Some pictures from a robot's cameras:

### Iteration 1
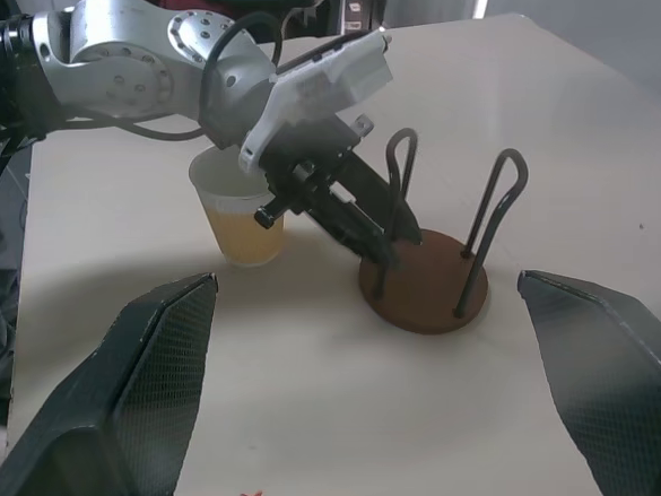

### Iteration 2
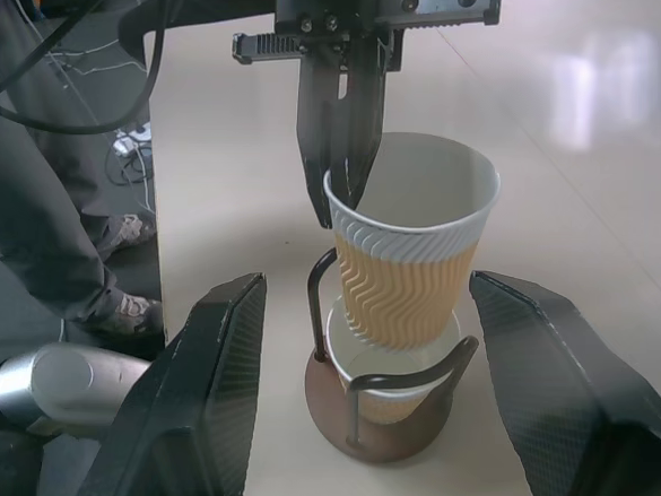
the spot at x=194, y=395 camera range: 0.062 metres.
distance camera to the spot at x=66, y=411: 0.390 metres.
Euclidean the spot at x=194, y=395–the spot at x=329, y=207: 0.128 metres.
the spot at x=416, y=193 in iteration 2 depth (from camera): 0.209 metres.
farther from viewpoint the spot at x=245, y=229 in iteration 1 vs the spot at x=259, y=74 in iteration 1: The spot at x=245, y=229 in iteration 1.
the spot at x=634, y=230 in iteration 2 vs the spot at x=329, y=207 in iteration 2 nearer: The spot at x=329, y=207 in iteration 2.
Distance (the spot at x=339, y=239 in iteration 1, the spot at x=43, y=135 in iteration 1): 0.204 metres.
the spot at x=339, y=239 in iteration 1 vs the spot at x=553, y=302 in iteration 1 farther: The spot at x=339, y=239 in iteration 1.
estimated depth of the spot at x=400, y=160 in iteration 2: 0.201 metres.
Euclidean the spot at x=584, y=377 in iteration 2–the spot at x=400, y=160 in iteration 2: 0.150 metres.
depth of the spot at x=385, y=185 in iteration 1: 0.295 metres.
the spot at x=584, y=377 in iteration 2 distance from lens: 0.063 metres.
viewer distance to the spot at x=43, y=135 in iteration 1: 0.286 metres.
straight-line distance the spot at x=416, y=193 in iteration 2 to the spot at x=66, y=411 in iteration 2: 0.369 metres.
